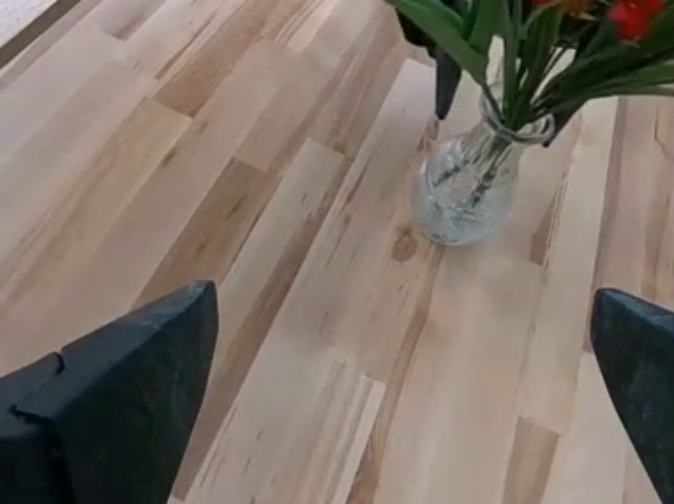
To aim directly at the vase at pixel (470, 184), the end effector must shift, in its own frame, down.
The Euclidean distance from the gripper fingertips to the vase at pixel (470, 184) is 32.6 cm.
